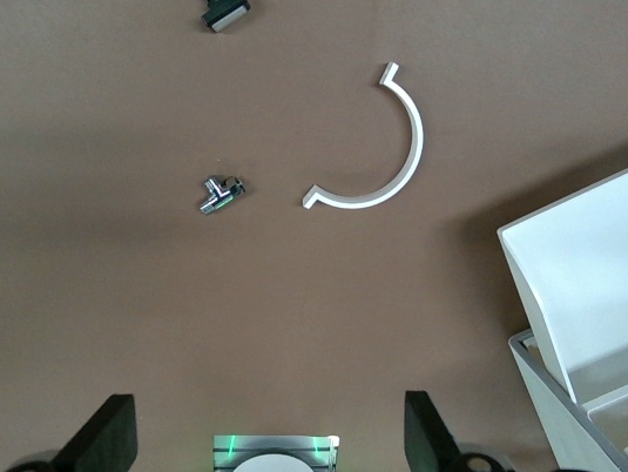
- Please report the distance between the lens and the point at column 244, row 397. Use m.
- I'd say 0.676 m.
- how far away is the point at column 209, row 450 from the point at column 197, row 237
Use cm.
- Approximately 35.8 cm.
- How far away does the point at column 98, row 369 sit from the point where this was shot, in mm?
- 641 mm or so.
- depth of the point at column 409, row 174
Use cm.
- 55.1 cm, roughly.
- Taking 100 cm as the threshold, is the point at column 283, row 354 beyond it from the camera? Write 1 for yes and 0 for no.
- 0
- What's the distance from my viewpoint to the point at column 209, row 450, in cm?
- The camera is 70.9 cm from the point at column 209, row 450.
